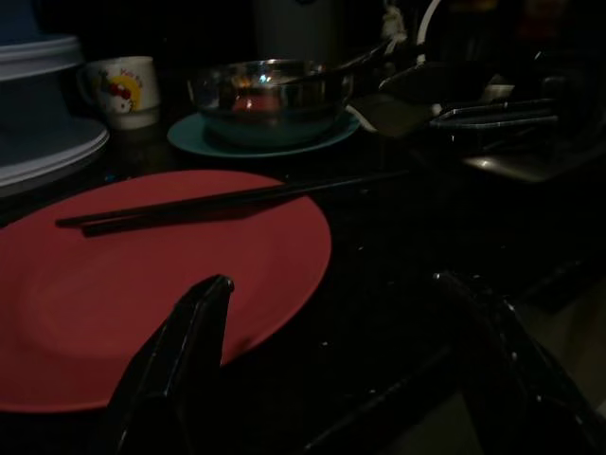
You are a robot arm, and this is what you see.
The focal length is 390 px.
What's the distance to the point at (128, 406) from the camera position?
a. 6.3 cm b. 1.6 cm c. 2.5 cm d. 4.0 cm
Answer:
a
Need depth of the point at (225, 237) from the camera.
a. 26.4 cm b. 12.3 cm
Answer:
a
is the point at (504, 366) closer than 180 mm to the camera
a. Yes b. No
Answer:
a
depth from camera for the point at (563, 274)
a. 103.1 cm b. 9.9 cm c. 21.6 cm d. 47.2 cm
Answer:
c
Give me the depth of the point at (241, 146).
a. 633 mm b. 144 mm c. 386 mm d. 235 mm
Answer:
c
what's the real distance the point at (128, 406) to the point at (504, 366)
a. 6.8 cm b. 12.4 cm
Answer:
a
